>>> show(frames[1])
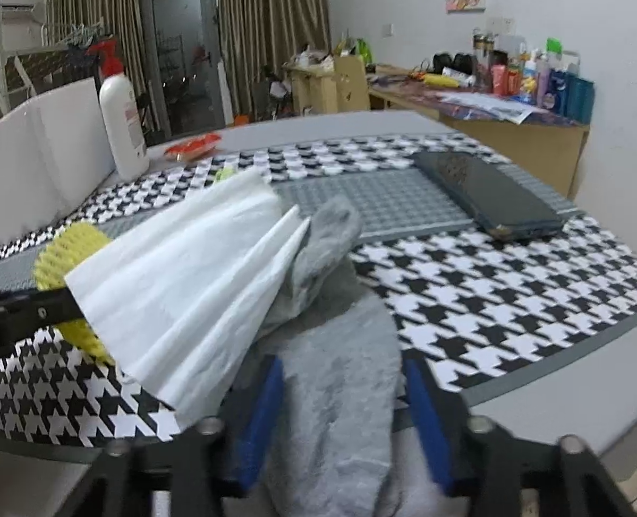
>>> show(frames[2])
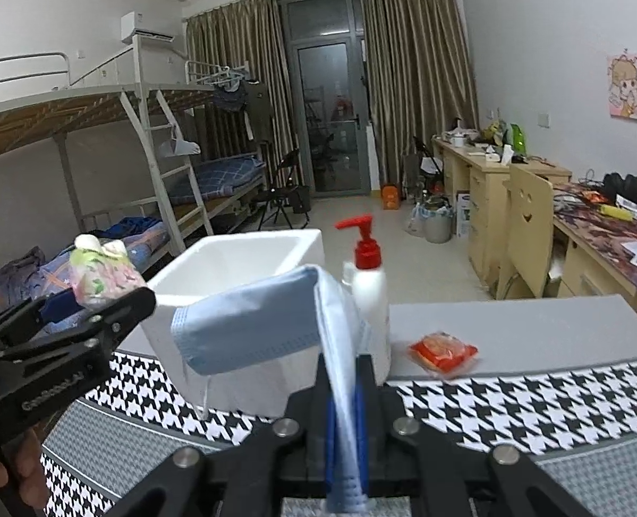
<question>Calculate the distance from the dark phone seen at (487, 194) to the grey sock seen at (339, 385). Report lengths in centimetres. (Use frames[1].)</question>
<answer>About 20.6 cm.</answer>
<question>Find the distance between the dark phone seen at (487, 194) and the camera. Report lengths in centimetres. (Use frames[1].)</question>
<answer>About 23.6 cm.</answer>
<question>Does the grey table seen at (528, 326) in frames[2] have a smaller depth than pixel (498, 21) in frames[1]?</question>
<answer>Yep.</answer>
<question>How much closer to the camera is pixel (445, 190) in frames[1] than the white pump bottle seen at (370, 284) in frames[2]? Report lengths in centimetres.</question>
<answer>5.4 cm.</answer>
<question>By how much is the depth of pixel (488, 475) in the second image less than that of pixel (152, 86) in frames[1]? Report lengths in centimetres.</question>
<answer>305.6 cm.</answer>
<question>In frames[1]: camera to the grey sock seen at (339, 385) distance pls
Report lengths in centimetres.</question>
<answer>About 11.0 cm.</answer>
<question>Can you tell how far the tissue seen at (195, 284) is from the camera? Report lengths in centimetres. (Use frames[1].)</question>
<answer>About 11.9 cm.</answer>
